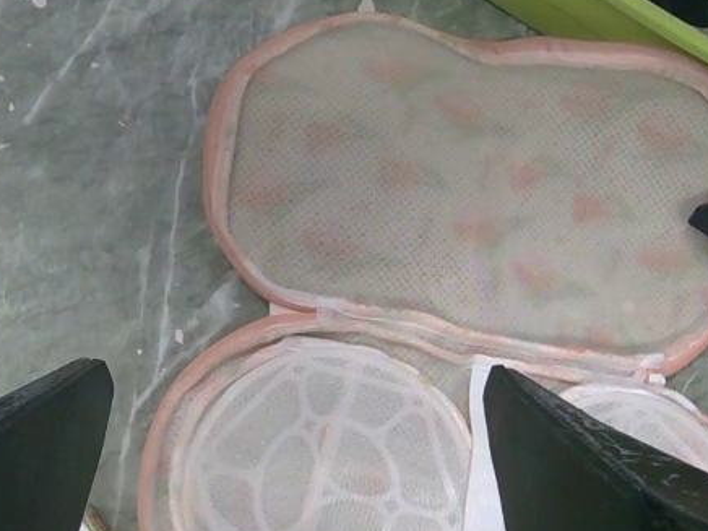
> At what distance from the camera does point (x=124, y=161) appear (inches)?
around 13.8 in
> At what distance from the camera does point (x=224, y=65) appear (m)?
around 0.377 m
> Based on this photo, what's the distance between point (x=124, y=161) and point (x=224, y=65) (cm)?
around 7.6 cm
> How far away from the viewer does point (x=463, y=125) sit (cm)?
around 40.6 cm
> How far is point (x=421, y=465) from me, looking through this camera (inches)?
around 14.0 in
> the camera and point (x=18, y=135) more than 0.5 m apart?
no
